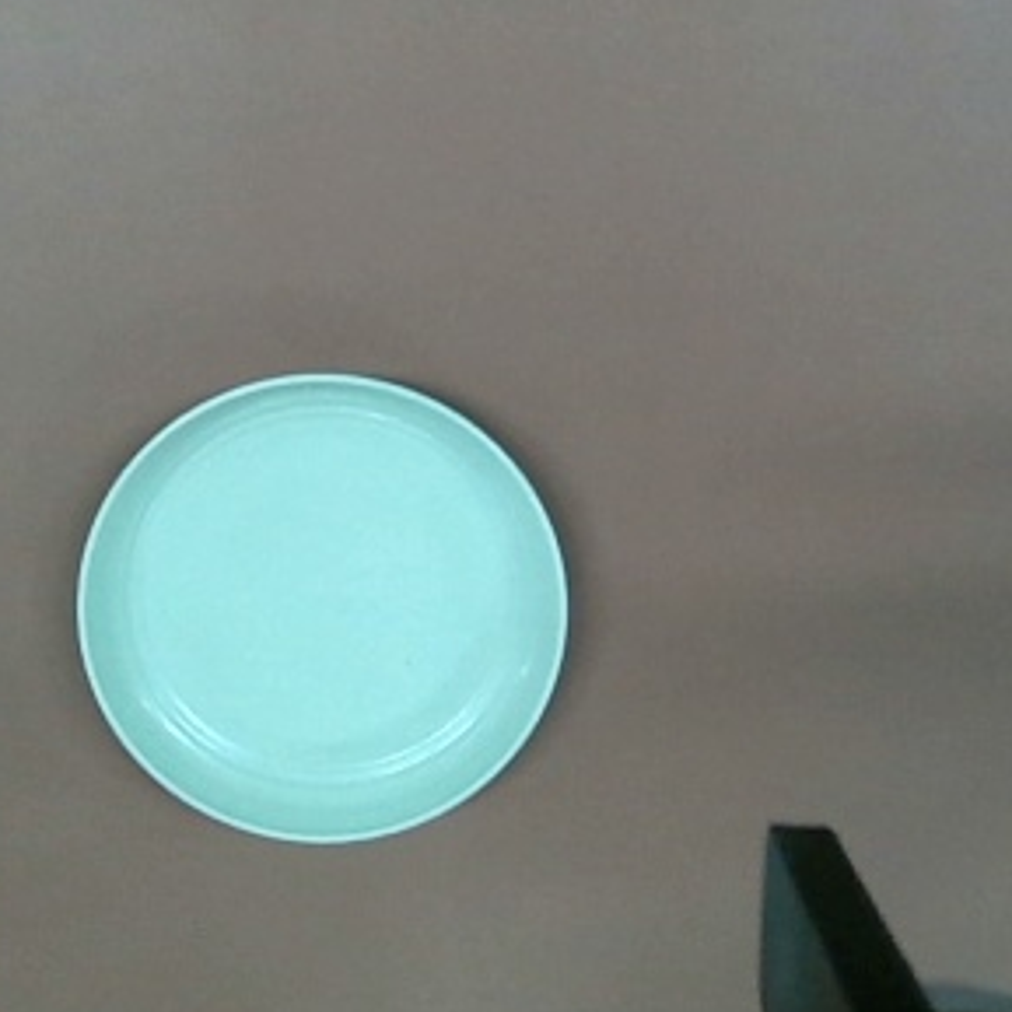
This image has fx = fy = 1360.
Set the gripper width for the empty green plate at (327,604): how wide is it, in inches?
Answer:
Around 7.8in
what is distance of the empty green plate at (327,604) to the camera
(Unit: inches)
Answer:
Around 22.5in
